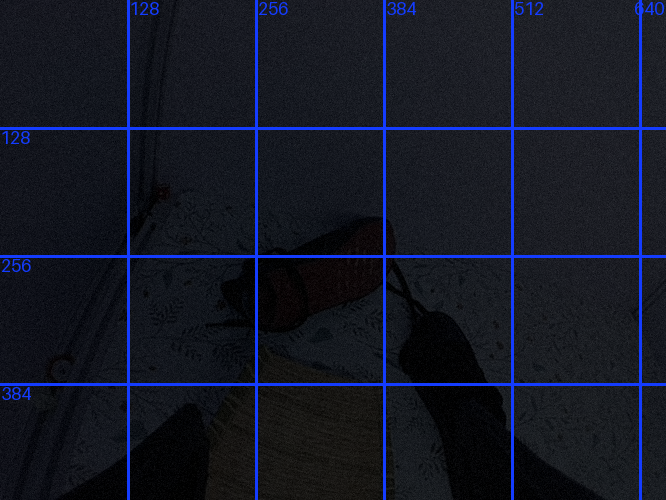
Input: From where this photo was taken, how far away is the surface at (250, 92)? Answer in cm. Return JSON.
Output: {"estimate_cm": 41.2}
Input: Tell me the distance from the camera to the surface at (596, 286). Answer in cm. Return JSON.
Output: {"estimate_cm": 67.6}
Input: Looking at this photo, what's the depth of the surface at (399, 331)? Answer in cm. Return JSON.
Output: {"estimate_cm": 43.2}
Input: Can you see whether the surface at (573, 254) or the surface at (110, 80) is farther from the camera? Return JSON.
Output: {"estimate": "surface at (573, 254)"}
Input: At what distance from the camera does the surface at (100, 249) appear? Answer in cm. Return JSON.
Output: {"estimate_cm": 38.6}
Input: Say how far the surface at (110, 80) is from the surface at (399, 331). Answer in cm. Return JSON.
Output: {"estimate_cm": 44.4}
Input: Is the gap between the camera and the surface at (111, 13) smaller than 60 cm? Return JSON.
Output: {"estimate": true}
